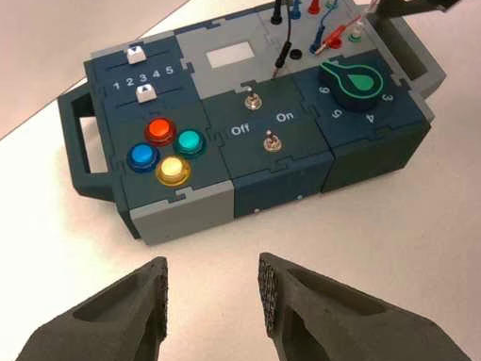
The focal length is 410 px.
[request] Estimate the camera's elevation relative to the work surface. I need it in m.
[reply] The camera is at 0.427 meters.
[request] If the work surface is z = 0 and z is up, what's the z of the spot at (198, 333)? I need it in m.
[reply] Its height is 0.000 meters.
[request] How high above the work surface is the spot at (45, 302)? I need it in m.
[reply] It's 0.000 meters up.
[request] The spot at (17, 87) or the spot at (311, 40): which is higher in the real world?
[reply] The spot at (311, 40) is higher.
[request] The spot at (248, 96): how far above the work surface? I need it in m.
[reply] It's 0.086 meters up.
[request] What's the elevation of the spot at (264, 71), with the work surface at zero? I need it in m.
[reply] Its height is 0.085 meters.
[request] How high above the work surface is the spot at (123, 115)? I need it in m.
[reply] It's 0.087 meters up.
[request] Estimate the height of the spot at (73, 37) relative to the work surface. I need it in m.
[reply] Its height is 0.066 meters.
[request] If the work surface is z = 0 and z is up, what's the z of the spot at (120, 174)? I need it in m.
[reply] Its height is 0.087 meters.
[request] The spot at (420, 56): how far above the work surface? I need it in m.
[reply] Its height is 0.087 meters.
